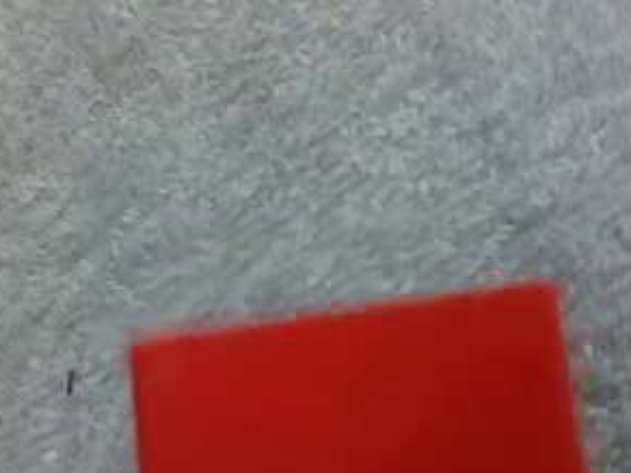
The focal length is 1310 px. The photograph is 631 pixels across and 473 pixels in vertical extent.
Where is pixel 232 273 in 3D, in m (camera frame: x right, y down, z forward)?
(-0.013, 0.006, 0.203)

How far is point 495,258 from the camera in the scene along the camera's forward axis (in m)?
0.200

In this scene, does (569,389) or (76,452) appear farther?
(76,452)

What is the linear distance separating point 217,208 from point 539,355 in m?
0.103

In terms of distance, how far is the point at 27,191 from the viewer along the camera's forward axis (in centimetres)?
21.1

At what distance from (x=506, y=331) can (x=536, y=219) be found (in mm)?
93

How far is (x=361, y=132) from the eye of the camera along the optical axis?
0.209 metres

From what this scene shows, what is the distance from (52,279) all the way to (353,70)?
0.058 m

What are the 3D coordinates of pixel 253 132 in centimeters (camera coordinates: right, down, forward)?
(-1.0, -1.6, 21.1)

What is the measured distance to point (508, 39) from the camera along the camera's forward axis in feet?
0.698

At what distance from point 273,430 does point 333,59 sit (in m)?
0.114

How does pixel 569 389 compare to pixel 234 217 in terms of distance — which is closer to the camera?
pixel 569 389

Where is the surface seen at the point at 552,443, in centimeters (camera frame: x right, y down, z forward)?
(2.0, 1.7, 10.8)

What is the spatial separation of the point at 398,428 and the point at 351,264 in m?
0.094

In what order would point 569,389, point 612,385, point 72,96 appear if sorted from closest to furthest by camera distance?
point 569,389
point 612,385
point 72,96

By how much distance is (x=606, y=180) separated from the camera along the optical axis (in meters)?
0.203

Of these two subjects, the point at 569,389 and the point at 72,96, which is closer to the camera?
the point at 569,389

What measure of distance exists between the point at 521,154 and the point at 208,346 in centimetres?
10.4

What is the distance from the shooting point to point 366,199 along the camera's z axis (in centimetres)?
20.5

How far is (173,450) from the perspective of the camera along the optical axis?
0.359ft

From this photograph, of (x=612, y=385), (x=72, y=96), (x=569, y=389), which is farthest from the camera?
(x=72, y=96)

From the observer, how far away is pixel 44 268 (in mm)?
206

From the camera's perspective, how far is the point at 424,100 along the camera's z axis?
210 millimetres
